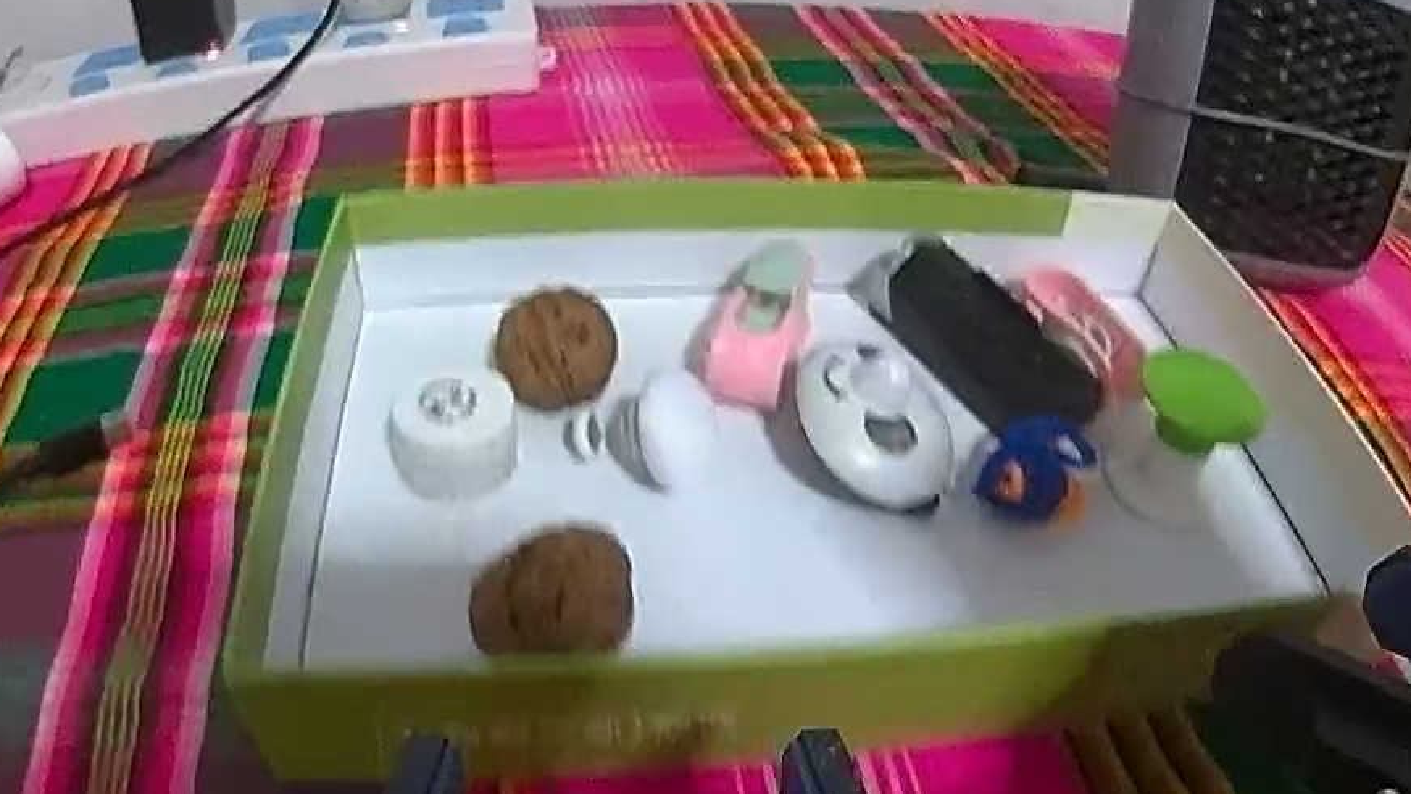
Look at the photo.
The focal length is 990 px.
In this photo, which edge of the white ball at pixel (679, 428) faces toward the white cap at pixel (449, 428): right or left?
left

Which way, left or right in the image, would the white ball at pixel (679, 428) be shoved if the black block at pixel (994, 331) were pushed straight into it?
left

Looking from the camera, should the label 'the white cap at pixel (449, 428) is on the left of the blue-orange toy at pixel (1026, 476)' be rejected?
no

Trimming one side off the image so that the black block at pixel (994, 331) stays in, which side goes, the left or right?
left

